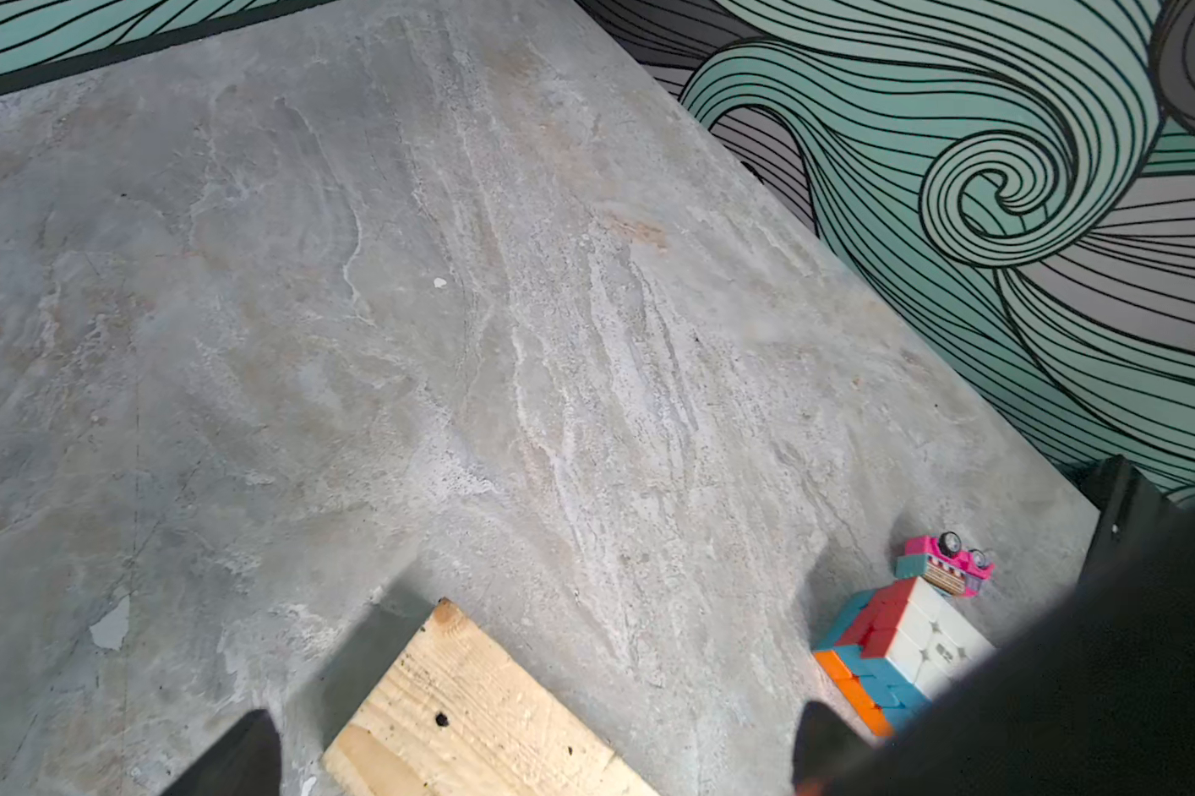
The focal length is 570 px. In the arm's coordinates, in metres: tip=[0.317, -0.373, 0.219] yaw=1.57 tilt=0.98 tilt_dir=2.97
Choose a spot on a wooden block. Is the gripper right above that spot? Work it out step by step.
Wooden block: pixel (471, 762)
Going straight down, the gripper lands at: (438, 725)
Gap right in the picture ≈ 0.014 m
Gap up in the picture ≈ -0.013 m
Picture right, in the arm's axes = (cos(yaw), sin(yaw)) = (cos(1.57), sin(1.57)) = (0.001, 1.000)
Picture up, in the arm's axes = (-sin(yaw), cos(yaw)) = (-1.000, 0.001)
Move = gap right * picture right + gap up * picture up = 0.014 * (0.001, 1.000) + (-0.013) * (-1.000, 0.001) = (0.013, 0.014) m
New position = tip + move = (0.317, -0.373) + (0.013, 0.014) = (0.330, -0.359) m
Distance to move = sqrt(0.013^2 + 0.014^2) = 0.019 m
Lined up (within 0.02 m)? 0.019 < 0.02, so yes
